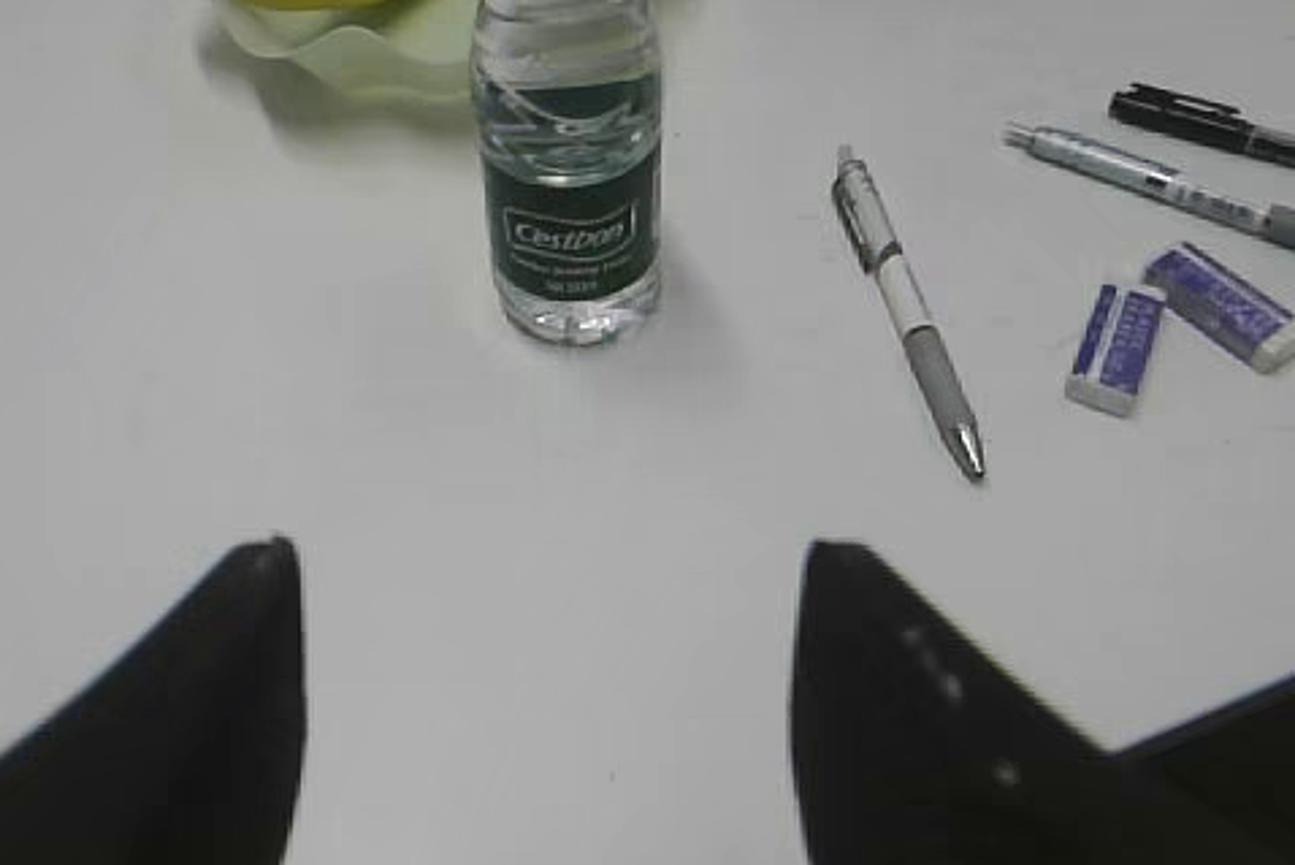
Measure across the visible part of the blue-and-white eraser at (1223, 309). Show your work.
Actual size ≈ 2.2 cm
Edges: (1205, 335), (1244, 279)
Size in pixels = √((1244 - 1205)² + (335 - 279)²) = 68 px
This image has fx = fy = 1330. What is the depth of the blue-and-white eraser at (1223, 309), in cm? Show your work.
Depth = focal length × actual size / size in pixels = 1330 × 2.2 / 68 = 43.0 cm
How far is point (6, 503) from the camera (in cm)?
43.0
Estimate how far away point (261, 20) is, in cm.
53.5
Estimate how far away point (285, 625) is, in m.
0.11
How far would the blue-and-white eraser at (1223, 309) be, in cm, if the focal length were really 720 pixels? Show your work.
Depth = focal length × actual size / size in pixels = 720 × 2.2 / 68 = 23.3 cm
